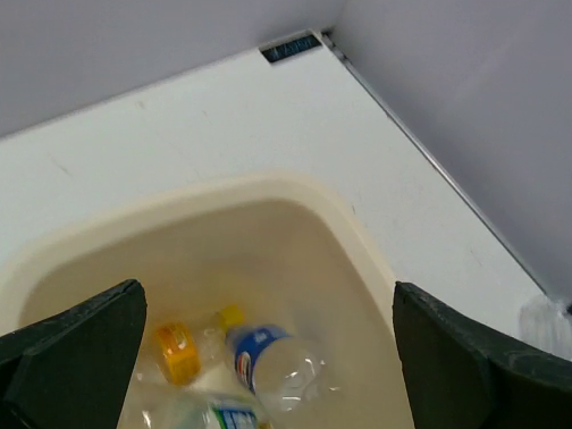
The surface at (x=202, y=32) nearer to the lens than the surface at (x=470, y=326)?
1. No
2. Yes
1
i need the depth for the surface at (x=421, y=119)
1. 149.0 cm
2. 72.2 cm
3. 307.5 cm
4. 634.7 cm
2
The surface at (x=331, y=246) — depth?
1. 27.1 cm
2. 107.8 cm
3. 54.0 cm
1
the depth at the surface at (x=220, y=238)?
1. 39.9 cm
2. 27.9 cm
2
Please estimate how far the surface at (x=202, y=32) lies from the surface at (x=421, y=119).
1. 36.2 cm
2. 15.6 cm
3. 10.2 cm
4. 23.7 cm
1
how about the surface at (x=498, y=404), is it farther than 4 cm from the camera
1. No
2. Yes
2
